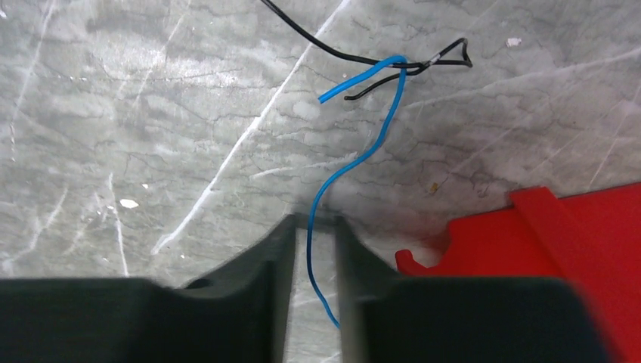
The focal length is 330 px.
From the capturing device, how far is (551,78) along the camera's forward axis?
113mm

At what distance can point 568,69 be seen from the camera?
0.111 m

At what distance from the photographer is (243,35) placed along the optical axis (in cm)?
11.2

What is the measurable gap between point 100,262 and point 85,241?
15 mm

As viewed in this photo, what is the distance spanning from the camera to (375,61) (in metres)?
0.113

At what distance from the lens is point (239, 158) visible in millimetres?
137

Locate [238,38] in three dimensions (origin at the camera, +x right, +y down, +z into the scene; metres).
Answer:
(-0.030, -0.049, 0.112)

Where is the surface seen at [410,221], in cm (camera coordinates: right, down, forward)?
(3.8, 1.9, 15.0)

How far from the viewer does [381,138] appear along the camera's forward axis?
129 millimetres

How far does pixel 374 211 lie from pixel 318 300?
2.72 inches

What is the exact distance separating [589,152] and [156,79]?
16.8cm

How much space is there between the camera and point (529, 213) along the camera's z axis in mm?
124

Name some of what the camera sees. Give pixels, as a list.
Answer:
- blue wire (358,162)

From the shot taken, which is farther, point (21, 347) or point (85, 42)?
point (85, 42)

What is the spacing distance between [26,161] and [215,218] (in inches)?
3.40

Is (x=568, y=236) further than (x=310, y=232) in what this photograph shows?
No

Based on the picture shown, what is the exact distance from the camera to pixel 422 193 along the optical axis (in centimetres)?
14.1

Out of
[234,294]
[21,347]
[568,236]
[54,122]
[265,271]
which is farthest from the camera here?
[54,122]
